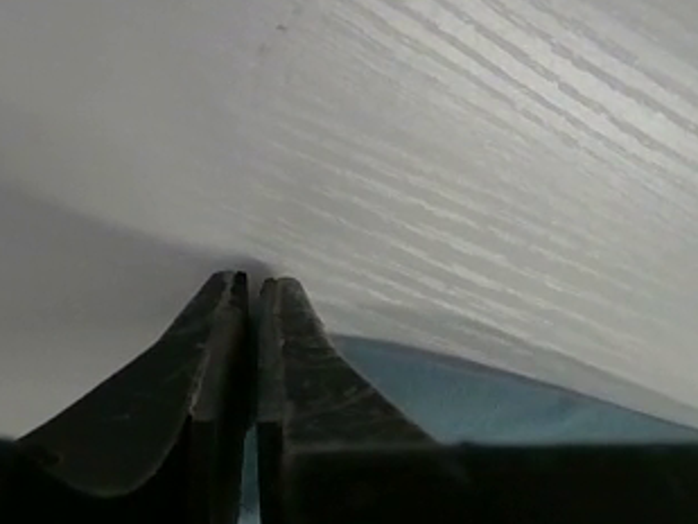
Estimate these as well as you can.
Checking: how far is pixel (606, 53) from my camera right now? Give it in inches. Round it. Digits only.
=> 6
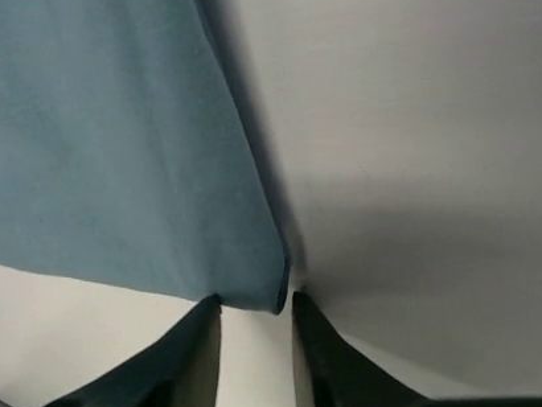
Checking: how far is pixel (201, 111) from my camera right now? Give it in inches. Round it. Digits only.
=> 5
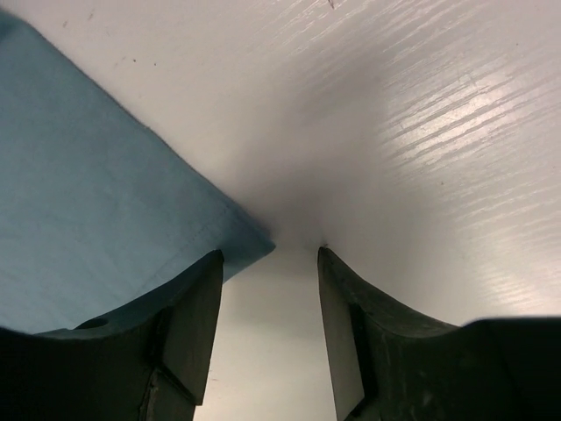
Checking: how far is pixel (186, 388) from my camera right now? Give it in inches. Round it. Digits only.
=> 4
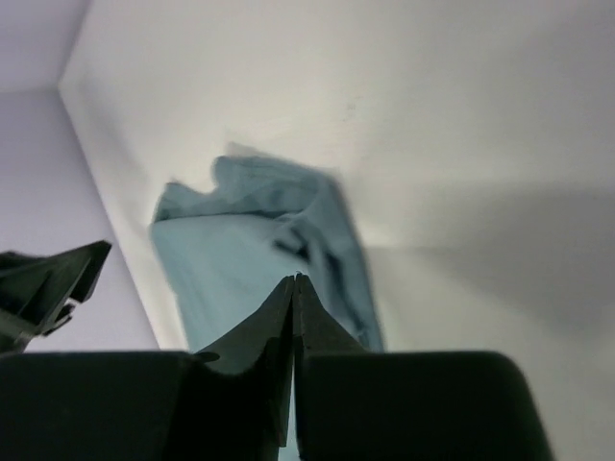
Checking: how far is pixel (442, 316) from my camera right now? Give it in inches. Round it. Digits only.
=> 6
